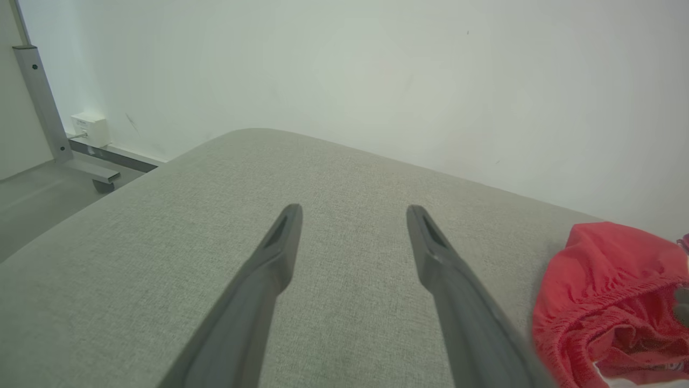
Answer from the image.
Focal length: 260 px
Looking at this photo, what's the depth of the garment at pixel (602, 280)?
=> Roughly 9 inches from the viewpoint.
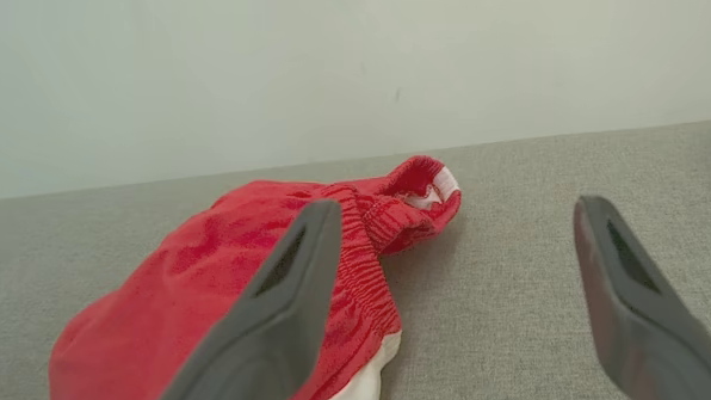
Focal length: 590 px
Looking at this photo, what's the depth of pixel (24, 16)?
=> Roughly 29 inches from the viewpoint.
